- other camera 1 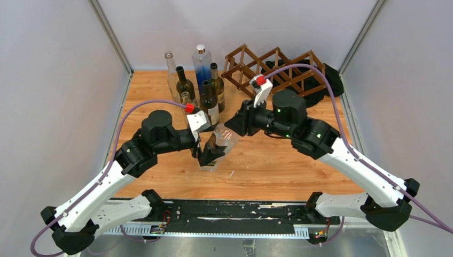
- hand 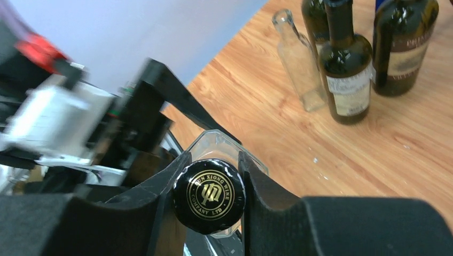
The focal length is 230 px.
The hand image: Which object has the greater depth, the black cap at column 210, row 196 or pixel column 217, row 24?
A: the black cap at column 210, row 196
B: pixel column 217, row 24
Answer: B
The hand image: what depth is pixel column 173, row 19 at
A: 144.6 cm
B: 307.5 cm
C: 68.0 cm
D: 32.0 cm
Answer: C
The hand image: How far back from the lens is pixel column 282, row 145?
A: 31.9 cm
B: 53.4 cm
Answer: B
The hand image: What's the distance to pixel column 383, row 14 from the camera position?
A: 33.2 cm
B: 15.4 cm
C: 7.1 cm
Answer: A
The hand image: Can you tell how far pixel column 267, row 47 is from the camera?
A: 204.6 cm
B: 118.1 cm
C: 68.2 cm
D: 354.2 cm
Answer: C
